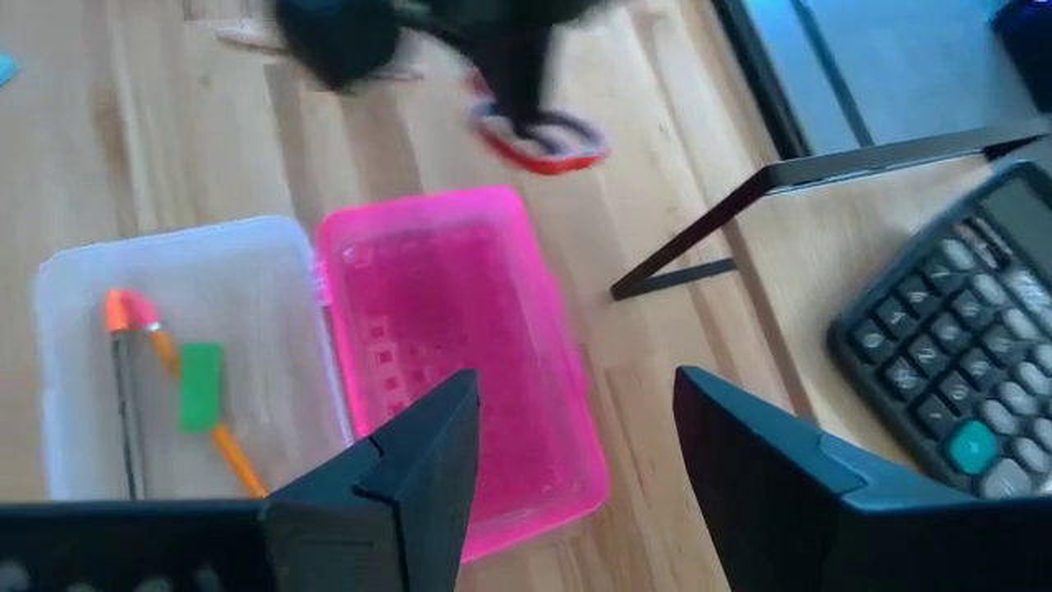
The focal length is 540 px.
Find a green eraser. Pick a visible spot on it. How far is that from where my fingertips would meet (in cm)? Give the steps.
Where the fingertips would meet: at (586, 389), depth ≈ 10.9 cm
Green eraser: at (199, 354), depth ≈ 30.0 cm
Forward = object depth - fingertip depth = 30.0 - 10.9 = 19.1 cm
Right of the fingertips ≈ -20.0 cm
Down from the fingertips ≈ 1.3 cm
Distance = √(forward² + right² + down²) = √(19.1² + (-20.0)² + 1.3²) = 27.7 cm
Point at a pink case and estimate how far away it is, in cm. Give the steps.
Location: (444, 293)
Edge pixels: (348, 398), (574, 346)
Span in the image = √((574 - 348)² + (398 - 346)²) = 232 px
Real span ≈ 15.2 cm
Distance from the camera = focal length × real span / span in the image = 540 × 15.2 / 232 = 35.4 cm
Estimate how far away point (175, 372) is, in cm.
30.1
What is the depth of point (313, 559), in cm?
4.1
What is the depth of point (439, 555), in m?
0.075
